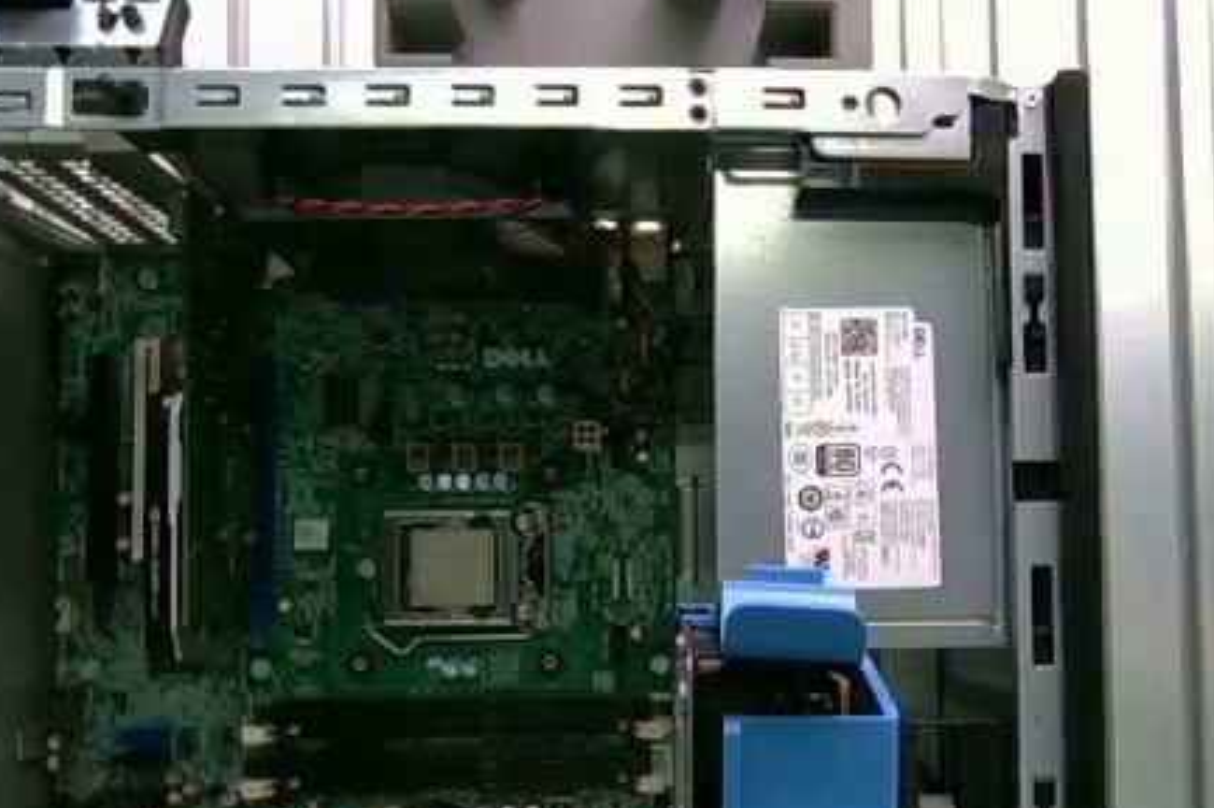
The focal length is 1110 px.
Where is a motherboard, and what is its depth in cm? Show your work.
Position in the image: (365, 537)
Edges: (57, 555), (674, 574)
Apparent size = √((674 − 57)² + (574 − 555)²) = 617 px
Real size ≈ 24.2 cm
Distance = focal length × real size ÷ apparent size = 1110 × 24.2 ÷ 617 = 43.5 cm
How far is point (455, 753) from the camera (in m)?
0.430
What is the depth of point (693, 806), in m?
0.126
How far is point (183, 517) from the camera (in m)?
0.364
